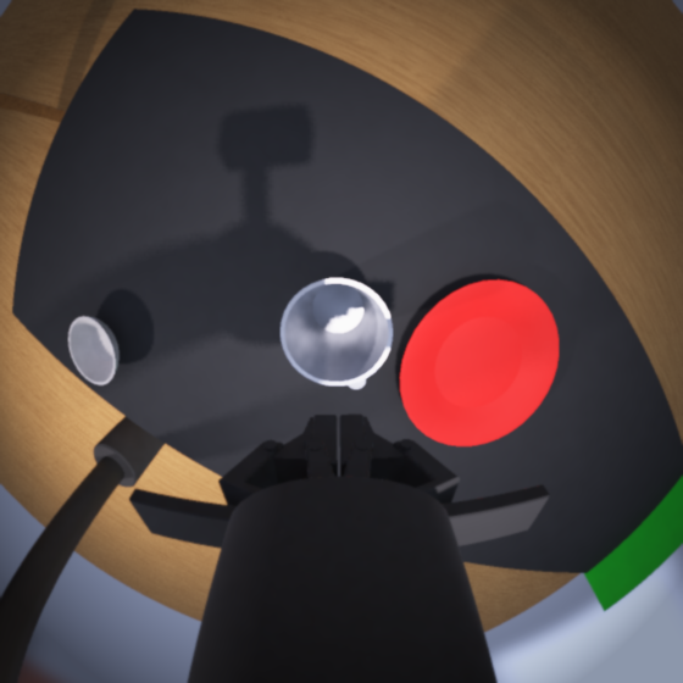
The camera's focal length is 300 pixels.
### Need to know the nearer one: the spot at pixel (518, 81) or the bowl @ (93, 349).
the bowl @ (93, 349)

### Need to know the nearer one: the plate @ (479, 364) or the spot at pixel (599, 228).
the plate @ (479, 364)

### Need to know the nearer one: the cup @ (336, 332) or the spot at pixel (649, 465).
the cup @ (336, 332)

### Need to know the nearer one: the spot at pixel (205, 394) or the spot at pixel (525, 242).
the spot at pixel (525, 242)

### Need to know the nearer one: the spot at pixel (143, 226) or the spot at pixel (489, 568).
the spot at pixel (143, 226)

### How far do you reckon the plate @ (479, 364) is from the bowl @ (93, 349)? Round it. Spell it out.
forty-eight centimetres

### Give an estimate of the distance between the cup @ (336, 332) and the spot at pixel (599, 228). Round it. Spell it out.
one hundred forty-nine centimetres

